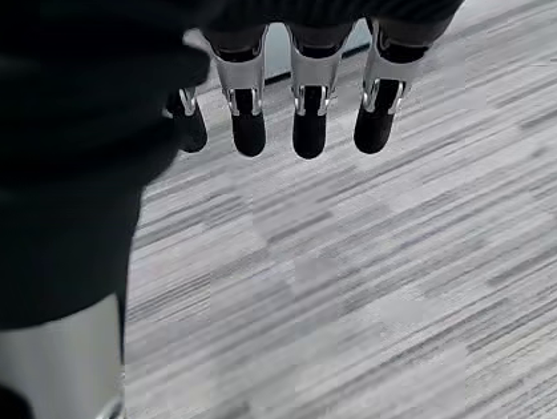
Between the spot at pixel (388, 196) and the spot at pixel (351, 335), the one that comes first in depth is the spot at pixel (351, 335).
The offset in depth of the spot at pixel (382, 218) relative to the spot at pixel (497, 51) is -19.9 centimetres.
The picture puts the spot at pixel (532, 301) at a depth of 64.8 centimetres.
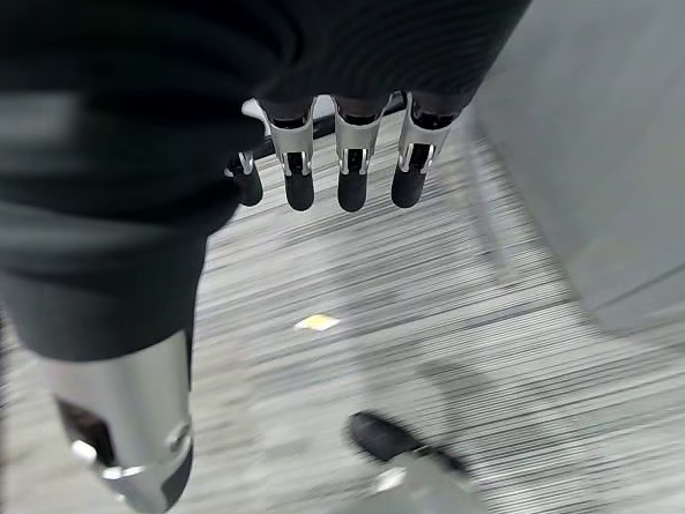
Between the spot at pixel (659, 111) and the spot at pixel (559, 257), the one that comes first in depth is the spot at pixel (659, 111).
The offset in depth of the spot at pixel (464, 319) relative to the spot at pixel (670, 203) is 24.4 centimetres.
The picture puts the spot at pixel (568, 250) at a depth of 55.5 centimetres.
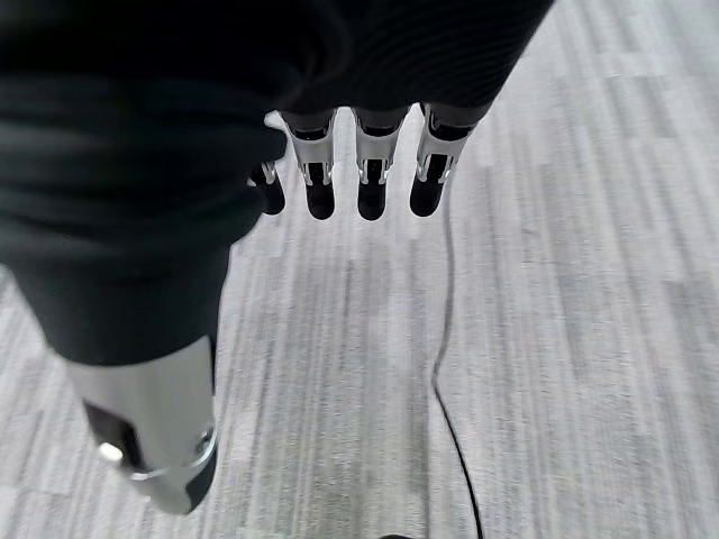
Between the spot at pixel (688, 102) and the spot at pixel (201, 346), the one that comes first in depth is the spot at pixel (201, 346).
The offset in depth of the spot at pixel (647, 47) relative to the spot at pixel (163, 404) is 69.1 centimetres.
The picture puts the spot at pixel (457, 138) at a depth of 14.0 centimetres.
